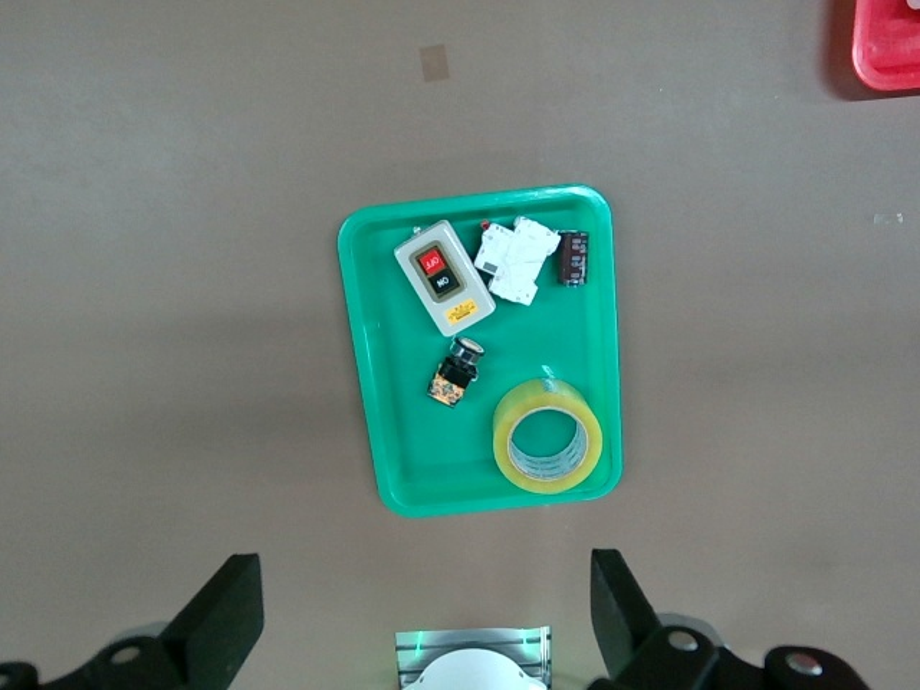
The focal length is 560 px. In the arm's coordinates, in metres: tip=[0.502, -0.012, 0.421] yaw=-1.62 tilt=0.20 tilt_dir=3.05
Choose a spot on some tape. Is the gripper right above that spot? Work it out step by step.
Tape: pixel (554, 473)
Spot straight below the gripper: (456, 304)
Gap right in the picture: about 0.099 m
Gap up in the picture: about -0.184 m
Picture right, in the arm's axes = (cos(yaw), sin(yaw)) = (cos(-1.62), sin(-1.62)) = (-0.049, -0.999)
Picture up, in the arm's axes = (-sin(yaw), cos(yaw)) = (0.999, -0.049)
Move = gap right * picture right + gap up * picture up = 0.099 * (-0.049, -0.999) + (-0.184) * (0.999, -0.049) = (-0.189, -0.090) m
New position = tip + move = (0.502, -0.012) + (-0.189, -0.090) = (0.313, -0.102) m
Distance to move = sqrt((-0.189)^2 + (-0.090)^2) = 0.209 m
Lined up (within 0.02 m)? 0.209 >= 0.02, so no
